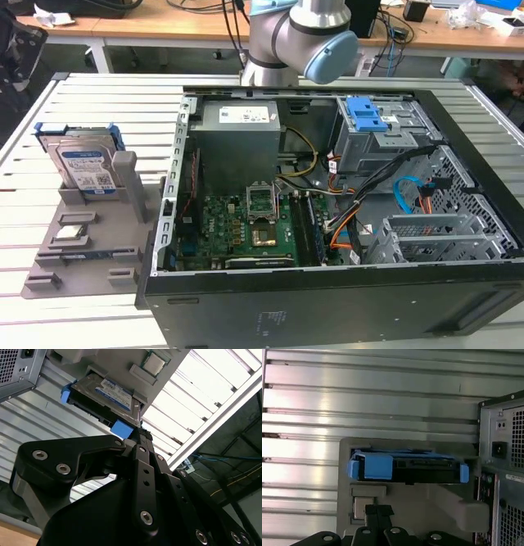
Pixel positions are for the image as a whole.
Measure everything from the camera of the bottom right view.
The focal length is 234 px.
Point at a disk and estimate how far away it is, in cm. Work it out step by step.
Pixel: (410, 467)
Opposite edges: (348, 465), (468, 469)
Apparent size = √((468 - 348)² + (469 - 465)²) = 120 px
Actual size ≈ 11.1 cm
Distance from the camera = focal length × actual size / apparent size = 234 × 11.1 / 120 = 21.6 cm
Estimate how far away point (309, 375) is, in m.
0.383
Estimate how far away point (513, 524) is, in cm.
28.2
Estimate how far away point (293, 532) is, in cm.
37.0
